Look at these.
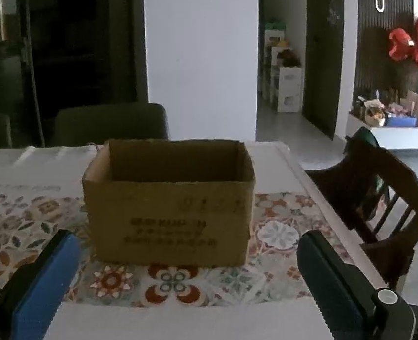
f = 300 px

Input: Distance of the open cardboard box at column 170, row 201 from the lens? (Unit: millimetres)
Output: 390 mm
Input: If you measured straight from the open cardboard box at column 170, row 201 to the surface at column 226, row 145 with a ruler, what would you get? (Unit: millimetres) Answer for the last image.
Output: 166 mm
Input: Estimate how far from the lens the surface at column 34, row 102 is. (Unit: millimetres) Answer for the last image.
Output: 1631 mm
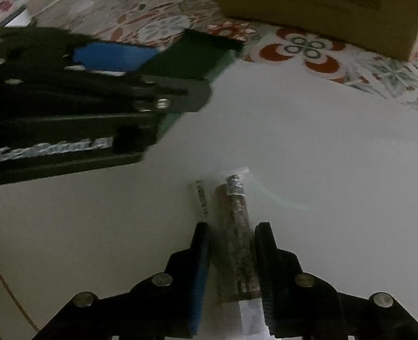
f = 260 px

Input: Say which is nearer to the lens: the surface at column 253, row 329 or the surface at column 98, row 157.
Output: the surface at column 98, row 157
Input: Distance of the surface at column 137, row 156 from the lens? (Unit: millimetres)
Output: 76 mm
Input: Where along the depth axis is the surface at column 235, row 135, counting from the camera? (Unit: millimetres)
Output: 171 mm
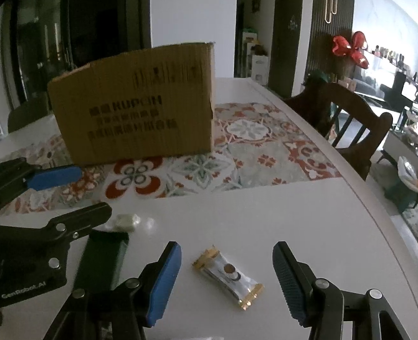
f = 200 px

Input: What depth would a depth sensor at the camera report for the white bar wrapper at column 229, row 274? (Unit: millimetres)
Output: 136 mm
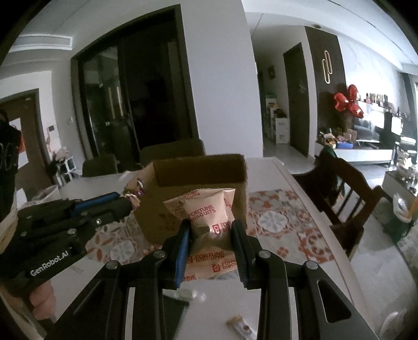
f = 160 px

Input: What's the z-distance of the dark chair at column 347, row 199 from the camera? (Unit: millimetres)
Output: 407 mm
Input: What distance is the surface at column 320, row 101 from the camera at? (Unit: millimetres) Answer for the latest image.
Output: 1807 mm
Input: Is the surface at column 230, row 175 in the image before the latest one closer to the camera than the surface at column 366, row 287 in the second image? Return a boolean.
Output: false
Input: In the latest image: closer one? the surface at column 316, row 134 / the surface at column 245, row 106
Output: the surface at column 245, row 106
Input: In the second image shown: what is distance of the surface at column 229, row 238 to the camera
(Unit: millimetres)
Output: 116 mm
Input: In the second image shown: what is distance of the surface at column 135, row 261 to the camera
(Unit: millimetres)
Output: 131 mm
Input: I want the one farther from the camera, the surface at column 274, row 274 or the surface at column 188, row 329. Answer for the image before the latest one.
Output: the surface at column 274, row 274
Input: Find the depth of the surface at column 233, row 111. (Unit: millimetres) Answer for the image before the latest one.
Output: 408 mm
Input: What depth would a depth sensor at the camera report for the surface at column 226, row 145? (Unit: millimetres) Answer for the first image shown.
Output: 511 mm
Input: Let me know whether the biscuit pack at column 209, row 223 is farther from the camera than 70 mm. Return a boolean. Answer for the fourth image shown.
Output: true
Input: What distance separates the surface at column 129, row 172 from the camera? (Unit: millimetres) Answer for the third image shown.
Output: 258 mm
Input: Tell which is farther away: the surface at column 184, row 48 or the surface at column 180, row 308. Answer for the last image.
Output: the surface at column 184, row 48
